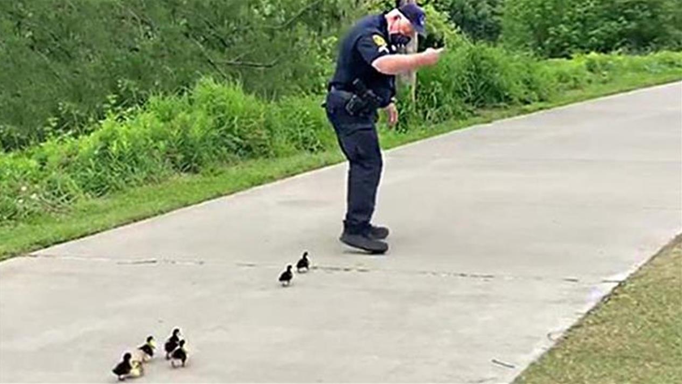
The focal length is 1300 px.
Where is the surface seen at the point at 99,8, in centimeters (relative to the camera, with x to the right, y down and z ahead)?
(-301, -229, 1619)

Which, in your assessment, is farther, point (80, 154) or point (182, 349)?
point (80, 154)

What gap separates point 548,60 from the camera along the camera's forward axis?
25.7m

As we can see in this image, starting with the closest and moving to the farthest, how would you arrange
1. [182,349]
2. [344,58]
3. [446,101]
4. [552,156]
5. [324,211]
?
[182,349] → [344,58] → [324,211] → [552,156] → [446,101]

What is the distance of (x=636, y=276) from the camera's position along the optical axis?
273 inches

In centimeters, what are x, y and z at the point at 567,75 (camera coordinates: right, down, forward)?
(351, -180, 2010)

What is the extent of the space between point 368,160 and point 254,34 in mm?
8833

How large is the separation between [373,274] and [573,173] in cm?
421

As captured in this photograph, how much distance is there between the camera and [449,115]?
15.3m

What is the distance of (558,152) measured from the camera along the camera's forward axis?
1243cm

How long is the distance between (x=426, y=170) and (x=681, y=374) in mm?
6084

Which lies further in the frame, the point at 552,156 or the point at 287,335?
the point at 552,156

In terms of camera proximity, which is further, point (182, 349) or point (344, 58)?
point (344, 58)

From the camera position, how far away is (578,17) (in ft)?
107

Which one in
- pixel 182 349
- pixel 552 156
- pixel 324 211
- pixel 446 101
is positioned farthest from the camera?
pixel 446 101

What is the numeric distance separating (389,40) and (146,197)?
3.10 metres

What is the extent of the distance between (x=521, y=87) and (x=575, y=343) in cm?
1175

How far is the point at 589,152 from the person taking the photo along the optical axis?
12369mm

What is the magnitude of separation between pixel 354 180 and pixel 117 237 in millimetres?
1681

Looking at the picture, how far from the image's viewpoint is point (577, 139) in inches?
529

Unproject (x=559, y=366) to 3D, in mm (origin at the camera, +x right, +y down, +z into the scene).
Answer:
(909, 721, 5391)

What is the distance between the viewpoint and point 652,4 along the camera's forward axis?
32.1m

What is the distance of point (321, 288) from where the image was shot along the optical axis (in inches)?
275
